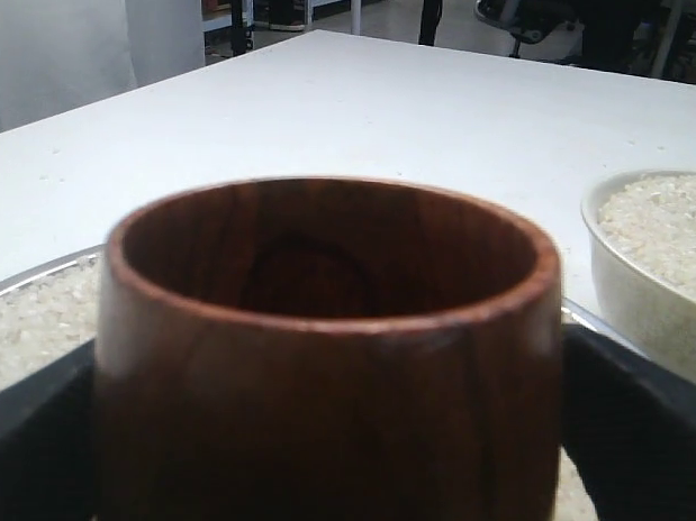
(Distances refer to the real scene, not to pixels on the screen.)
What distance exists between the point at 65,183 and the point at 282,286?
26.9cm

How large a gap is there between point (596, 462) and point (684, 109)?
0.53m

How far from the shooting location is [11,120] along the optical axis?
0.58 m

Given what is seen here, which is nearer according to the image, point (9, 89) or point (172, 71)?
point (9, 89)

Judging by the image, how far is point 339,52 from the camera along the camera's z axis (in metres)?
0.65

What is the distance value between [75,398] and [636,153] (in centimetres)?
43.5

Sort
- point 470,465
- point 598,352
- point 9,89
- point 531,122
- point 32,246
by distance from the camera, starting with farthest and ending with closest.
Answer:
point 9,89
point 531,122
point 32,246
point 598,352
point 470,465

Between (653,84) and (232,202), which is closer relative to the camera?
(232,202)

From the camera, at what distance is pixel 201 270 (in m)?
0.10

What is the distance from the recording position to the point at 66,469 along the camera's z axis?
79mm

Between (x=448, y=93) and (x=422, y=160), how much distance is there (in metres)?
0.17

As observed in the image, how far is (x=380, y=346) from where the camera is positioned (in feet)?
0.20

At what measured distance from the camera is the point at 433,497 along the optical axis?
0.07 m

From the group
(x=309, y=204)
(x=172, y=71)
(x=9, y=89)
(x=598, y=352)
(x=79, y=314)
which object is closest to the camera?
(x=598, y=352)

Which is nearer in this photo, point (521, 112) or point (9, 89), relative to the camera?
point (521, 112)

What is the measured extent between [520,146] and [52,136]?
342 mm

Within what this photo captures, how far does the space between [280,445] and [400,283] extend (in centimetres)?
6.0

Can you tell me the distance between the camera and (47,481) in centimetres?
7.5

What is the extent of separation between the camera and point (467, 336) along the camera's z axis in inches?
2.49

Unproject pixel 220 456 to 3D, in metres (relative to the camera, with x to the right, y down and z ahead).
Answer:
(-0.015, 0.023, 0.065)

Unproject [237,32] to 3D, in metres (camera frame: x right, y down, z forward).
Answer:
(-0.190, -0.395, 0.942)

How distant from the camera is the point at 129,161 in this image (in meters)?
0.36

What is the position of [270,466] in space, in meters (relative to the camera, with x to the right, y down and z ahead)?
(-0.009, 0.023, 0.063)
